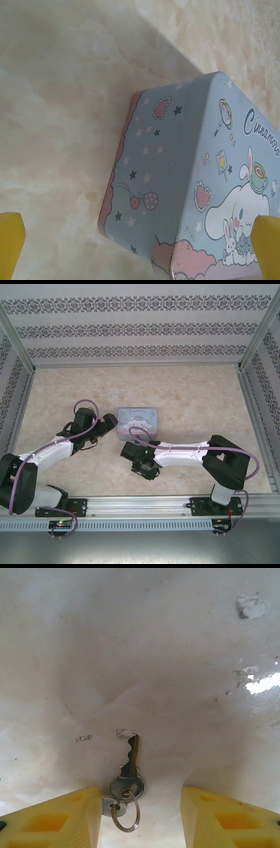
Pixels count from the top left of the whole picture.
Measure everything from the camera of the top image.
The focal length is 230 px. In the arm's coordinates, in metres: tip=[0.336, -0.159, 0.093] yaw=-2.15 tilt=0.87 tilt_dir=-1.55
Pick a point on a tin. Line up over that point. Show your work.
Tin: pixel (186, 169)
Spot straight below the gripper: (54, 193)
Offset right in the picture ≈ 0.044 m
Offset up in the picture ≈ 0.019 m
Picture right, in the arm's axes = (cos(yaw), sin(yaw)) = (cos(-2.15), sin(-2.15)) = (-0.547, -0.837)
Picture up, in the arm's axes = (-sin(yaw), cos(yaw)) = (0.837, -0.547)
Move = offset right × picture right + offset up × picture up = 0.044 × (-0.547, -0.837) + 0.019 × (0.837, -0.547) = (-0.008, -0.047) m
Goal = tip + move = (0.336, -0.159) + (-0.008, -0.047) = (0.328, -0.206) m
Length of the move = √((-0.008)² + (-0.047)²) = 0.048 m
Lined up already (within 0.02 m)? 0.048 ≥ 0.02, so no
